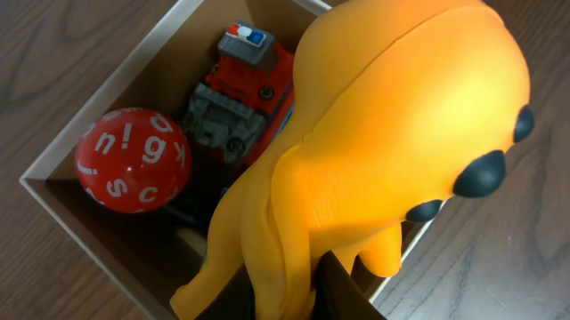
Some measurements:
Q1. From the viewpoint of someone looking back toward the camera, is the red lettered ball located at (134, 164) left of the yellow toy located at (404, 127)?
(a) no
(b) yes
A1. a

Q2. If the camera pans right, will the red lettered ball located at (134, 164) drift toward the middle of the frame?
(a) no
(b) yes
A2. a

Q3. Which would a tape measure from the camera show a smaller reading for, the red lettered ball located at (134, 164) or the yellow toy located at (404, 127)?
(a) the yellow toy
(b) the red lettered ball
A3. a

